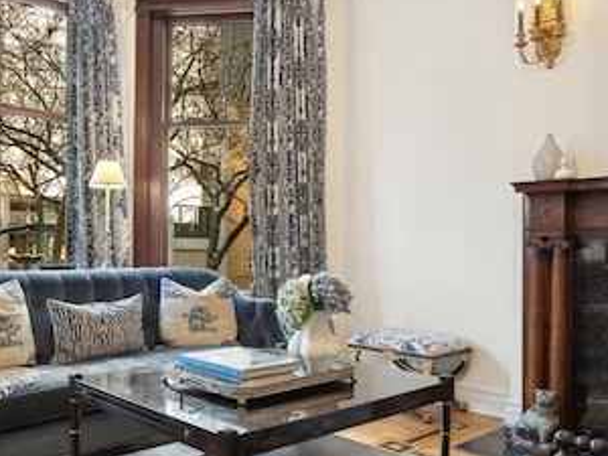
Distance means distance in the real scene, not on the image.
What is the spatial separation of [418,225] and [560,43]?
1342 millimetres

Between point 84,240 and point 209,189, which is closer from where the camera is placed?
point 84,240

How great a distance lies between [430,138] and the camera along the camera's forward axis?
4270 mm

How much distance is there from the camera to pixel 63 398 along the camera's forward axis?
2.41 meters

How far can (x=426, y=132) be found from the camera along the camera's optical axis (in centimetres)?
429

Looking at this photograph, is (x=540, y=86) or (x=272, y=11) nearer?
(x=540, y=86)

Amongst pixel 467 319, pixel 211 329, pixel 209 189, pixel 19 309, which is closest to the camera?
pixel 19 309

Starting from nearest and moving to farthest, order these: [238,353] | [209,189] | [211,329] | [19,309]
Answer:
1. [238,353]
2. [19,309]
3. [211,329]
4. [209,189]

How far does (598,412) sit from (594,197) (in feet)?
3.32

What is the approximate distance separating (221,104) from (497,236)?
7.28 feet

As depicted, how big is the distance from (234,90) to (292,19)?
69 centimetres

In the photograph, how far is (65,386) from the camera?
2405 mm

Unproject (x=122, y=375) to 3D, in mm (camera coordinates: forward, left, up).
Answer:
(2069, 620, -506)

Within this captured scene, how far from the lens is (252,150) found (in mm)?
4569

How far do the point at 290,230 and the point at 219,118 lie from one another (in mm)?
1090

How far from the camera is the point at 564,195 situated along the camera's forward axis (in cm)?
331

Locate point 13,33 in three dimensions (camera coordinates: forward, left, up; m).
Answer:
(4.21, 2.04, 1.37)

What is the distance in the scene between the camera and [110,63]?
174 inches

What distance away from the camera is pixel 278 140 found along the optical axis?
456cm

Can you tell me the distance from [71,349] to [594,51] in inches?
113

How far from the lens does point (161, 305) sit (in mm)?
3418

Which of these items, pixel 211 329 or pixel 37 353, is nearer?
pixel 37 353

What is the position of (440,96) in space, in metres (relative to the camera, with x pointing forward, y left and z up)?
(4.23, -0.82, 0.81)
